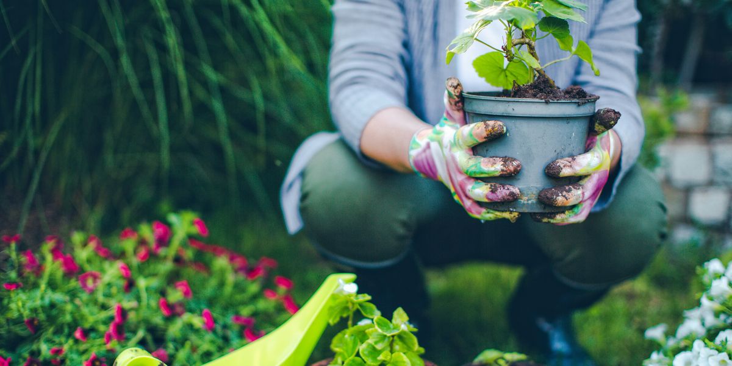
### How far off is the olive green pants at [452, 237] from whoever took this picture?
108 centimetres

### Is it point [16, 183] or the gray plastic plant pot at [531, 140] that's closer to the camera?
The gray plastic plant pot at [531, 140]

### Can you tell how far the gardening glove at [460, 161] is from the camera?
79 centimetres

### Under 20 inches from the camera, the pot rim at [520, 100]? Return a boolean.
False

